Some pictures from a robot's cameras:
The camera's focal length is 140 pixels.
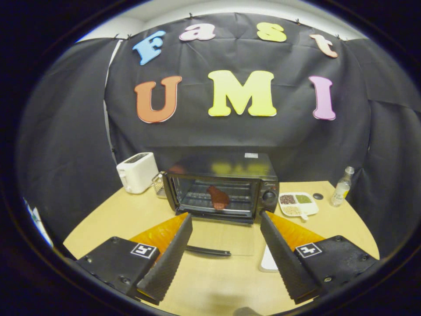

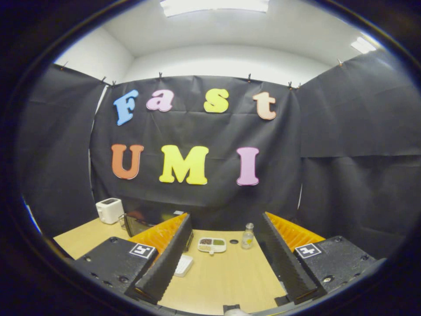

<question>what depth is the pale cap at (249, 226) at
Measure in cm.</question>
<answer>62.5 centimeters</answer>
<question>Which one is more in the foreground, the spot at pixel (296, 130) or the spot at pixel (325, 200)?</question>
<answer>The spot at pixel (325, 200)</answer>
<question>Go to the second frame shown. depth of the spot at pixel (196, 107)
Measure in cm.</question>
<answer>103.5 centimeters</answer>
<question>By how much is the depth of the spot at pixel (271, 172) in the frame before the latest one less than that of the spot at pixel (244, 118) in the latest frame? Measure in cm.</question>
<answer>62.6 centimeters</answer>
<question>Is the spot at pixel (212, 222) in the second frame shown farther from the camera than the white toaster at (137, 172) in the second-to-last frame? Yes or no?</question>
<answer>Yes</answer>
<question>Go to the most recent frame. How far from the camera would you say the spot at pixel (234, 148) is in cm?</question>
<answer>100.0 centimeters</answer>
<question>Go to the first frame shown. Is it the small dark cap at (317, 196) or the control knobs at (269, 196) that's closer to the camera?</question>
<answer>The control knobs</answer>
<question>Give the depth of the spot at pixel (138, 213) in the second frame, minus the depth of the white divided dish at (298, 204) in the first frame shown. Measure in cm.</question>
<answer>34.6 centimeters</answer>
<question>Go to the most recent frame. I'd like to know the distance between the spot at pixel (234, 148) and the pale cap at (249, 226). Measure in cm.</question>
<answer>61.4 centimeters</answer>
